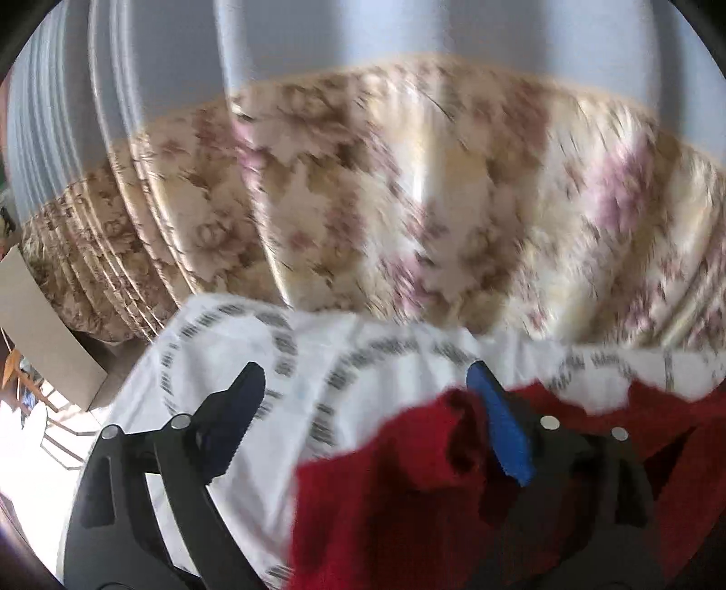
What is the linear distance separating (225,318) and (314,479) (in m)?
0.225

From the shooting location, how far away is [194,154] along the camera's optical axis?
1.215 feet

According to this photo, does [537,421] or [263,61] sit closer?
[537,421]

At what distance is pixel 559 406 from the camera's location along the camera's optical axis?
158 millimetres

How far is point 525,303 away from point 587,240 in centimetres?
16.9

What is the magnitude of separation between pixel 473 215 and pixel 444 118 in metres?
0.133

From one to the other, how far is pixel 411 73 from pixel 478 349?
0.895 feet

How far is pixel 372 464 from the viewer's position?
15.1 cm

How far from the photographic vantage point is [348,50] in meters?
0.258

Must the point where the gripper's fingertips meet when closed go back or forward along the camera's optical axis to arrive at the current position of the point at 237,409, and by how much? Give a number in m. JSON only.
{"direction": "back", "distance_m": 0.047}

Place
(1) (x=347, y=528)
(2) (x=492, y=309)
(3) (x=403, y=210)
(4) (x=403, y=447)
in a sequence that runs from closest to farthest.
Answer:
(1) (x=347, y=528)
(4) (x=403, y=447)
(3) (x=403, y=210)
(2) (x=492, y=309)

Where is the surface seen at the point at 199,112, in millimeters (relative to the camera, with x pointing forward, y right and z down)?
(338, -272, -296)

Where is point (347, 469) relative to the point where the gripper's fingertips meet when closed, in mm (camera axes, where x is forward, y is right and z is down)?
(20, -10, 78)

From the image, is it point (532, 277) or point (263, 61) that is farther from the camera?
point (532, 277)

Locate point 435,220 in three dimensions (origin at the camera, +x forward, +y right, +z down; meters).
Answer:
(0.300, 0.081, -0.079)

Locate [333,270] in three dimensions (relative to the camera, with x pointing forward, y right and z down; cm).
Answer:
(50.8, -5.4, -3.7)

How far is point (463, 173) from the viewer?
0.900 ft

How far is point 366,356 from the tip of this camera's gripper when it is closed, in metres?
0.127

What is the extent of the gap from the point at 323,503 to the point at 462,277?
12.98 inches

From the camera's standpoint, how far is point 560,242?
0.303m

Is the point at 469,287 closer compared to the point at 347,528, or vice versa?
the point at 347,528

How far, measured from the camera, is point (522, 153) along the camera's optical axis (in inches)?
11.36

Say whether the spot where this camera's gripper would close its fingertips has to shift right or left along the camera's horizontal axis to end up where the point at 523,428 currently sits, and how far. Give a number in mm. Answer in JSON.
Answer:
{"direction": "right", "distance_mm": 47}

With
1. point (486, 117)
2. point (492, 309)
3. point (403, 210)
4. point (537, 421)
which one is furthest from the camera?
point (492, 309)

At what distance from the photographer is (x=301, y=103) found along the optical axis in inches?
12.22

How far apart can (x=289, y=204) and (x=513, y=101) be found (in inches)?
13.42

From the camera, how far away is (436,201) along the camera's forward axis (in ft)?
0.936
